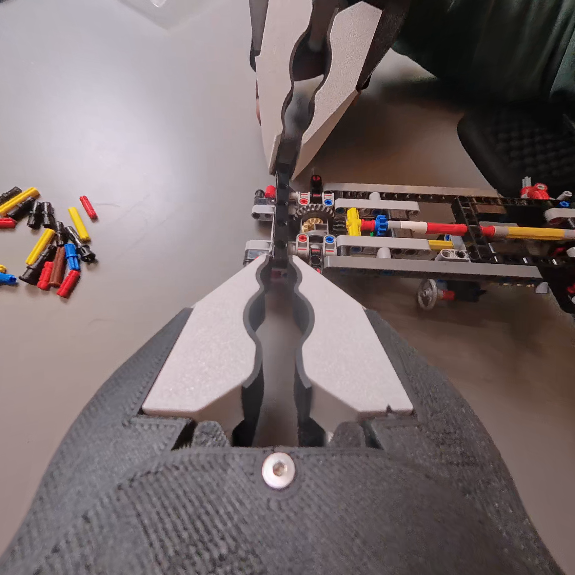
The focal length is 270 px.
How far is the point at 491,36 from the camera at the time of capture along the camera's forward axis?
0.27 meters

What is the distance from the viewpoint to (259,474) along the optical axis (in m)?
0.05

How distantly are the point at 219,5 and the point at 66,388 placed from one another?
1.197 feet

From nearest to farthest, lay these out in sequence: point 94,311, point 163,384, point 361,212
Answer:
point 163,384 < point 94,311 < point 361,212

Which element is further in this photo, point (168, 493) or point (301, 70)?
point (301, 70)

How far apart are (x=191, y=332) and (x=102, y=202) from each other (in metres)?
0.14

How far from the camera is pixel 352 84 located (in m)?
0.16

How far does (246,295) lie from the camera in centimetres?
10.2

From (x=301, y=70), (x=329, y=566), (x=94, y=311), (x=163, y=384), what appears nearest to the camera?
(x=329, y=566)

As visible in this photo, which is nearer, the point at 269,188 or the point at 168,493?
the point at 168,493

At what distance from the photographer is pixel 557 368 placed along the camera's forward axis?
0.23m

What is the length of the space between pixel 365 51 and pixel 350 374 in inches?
7.30

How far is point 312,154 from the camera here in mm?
182

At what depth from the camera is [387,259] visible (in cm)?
15.2

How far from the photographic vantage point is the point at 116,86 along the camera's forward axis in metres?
0.21

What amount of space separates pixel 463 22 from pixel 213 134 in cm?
25.7

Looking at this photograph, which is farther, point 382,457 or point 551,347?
point 551,347

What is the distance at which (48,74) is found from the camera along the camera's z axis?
193 millimetres

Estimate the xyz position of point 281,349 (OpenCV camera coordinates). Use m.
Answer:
(-0.004, 0.039, 0.174)

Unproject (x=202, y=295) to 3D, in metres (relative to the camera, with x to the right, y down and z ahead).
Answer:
(-0.054, 0.004, 0.172)

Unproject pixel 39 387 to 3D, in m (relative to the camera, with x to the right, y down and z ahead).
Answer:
(-0.124, 0.050, 0.134)

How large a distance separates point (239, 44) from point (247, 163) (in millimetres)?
143

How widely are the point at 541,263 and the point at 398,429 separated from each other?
0.16 meters
